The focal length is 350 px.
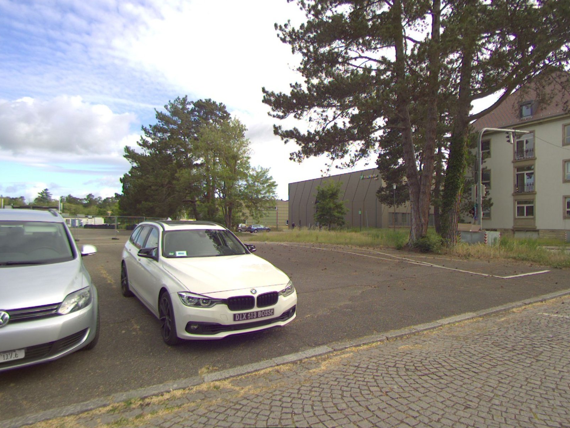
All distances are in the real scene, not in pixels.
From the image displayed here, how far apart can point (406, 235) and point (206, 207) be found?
30.7 metres

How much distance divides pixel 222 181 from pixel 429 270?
35791 mm

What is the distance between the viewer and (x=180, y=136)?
50.1 meters

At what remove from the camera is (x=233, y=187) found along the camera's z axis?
41.0 m

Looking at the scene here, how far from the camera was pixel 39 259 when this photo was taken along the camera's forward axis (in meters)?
3.95

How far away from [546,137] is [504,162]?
4.52 m

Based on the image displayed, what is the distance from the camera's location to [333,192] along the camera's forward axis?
154ft

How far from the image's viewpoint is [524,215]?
125 feet

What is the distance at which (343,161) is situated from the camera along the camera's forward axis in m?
22.4

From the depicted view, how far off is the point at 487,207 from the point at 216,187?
114ft

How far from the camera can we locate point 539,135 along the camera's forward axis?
37.1 metres

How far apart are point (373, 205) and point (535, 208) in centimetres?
2304

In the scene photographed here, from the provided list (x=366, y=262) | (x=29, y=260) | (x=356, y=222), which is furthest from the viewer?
(x=356, y=222)

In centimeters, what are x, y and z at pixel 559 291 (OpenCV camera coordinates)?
(623, 170, 804)

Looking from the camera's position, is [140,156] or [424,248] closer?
[424,248]

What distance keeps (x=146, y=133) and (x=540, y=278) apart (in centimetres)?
4790

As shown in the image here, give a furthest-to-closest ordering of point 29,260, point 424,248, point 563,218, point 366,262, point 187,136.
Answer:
point 187,136
point 563,218
point 424,248
point 366,262
point 29,260

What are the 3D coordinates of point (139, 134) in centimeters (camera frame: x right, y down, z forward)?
(-1959, -1021, 4694)

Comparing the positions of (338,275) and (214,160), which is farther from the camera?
(214,160)

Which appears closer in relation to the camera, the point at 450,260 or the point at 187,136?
the point at 450,260

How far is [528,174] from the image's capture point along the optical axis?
138ft

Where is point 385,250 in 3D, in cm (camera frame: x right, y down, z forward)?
(435, 154, 1527)

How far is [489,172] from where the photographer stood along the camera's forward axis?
1625 inches
